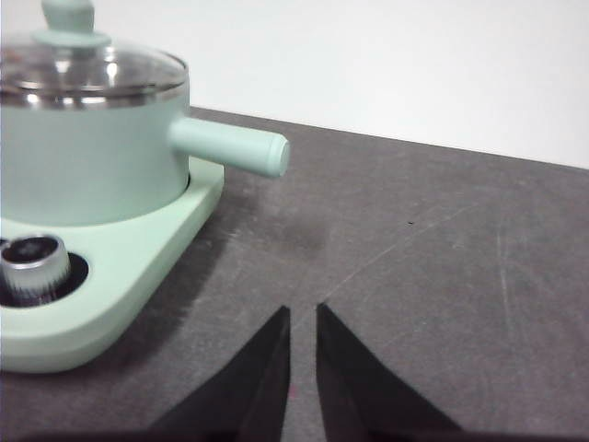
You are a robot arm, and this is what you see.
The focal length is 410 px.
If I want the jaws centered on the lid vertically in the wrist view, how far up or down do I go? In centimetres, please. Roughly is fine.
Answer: Up 7 cm.
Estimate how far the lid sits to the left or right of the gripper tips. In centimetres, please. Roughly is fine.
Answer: Left 15 cm.
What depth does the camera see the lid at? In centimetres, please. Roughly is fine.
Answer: Roughly 26 cm.
